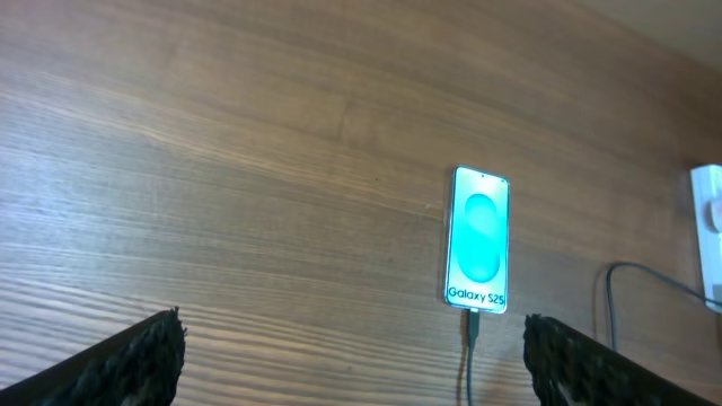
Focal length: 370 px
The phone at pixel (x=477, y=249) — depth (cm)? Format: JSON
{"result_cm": 37.5}

